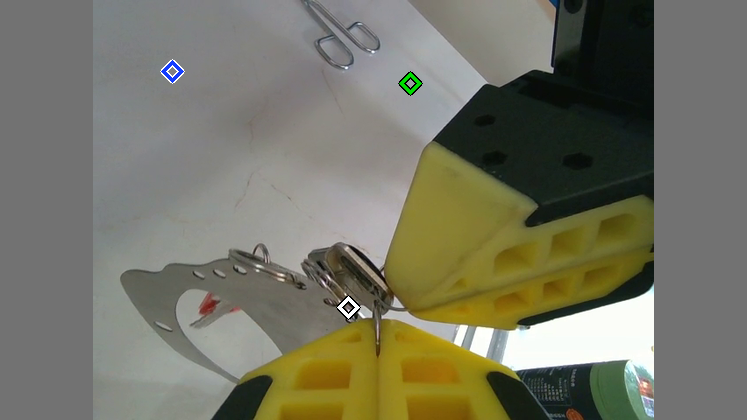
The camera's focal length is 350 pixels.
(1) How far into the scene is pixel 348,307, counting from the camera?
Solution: About 0.103m.
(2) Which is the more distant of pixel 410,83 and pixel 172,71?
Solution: Pixel 410,83.
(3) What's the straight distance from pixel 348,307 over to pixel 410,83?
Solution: About 0.409m.
